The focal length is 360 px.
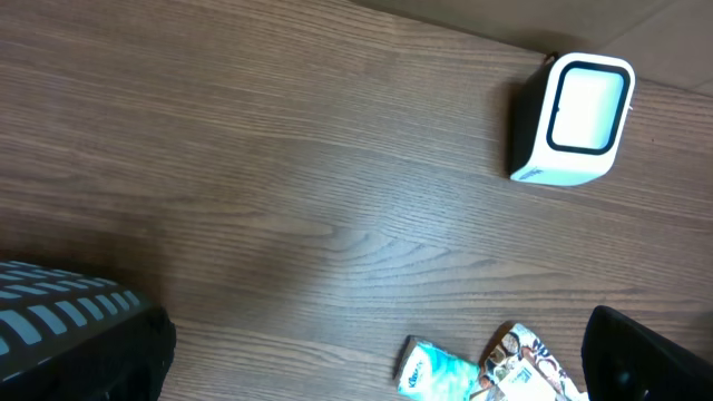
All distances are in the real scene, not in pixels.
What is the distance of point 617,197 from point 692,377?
1.506 ft

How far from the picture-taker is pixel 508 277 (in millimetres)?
405

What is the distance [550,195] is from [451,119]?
146 mm

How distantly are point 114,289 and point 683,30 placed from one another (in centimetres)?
60.1

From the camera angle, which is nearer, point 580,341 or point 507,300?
point 580,341

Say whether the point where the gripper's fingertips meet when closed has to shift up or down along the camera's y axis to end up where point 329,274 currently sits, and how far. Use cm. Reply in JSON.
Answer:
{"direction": "down", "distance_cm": 4.4}

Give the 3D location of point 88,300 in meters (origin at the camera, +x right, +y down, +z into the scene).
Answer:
(-0.197, 0.072, 0.261)

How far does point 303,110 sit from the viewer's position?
398 mm

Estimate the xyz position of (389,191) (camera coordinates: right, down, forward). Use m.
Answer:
(0.034, -0.012, 0.400)

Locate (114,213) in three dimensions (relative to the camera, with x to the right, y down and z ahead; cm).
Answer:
(-25.0, 1.2, 36.7)

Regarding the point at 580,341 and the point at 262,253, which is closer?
the point at 580,341

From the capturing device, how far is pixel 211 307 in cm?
36.9

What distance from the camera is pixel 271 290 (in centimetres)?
37.7

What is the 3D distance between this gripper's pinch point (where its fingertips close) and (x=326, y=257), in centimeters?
29.4

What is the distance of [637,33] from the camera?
38.0 centimetres

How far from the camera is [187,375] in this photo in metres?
0.361

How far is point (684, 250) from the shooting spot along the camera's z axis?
0.432 meters

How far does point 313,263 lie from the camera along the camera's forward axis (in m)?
0.384

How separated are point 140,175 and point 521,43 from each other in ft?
1.491

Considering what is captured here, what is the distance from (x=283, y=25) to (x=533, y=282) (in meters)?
0.405

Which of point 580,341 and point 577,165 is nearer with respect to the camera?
point 580,341

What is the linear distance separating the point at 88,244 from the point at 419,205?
345 millimetres

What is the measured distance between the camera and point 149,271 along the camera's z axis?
1.201ft

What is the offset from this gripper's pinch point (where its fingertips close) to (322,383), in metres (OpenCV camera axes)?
(-0.036, 0.156, 0.279)

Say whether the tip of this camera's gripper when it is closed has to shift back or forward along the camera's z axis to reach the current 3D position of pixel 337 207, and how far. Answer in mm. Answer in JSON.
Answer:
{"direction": "forward", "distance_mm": 297}
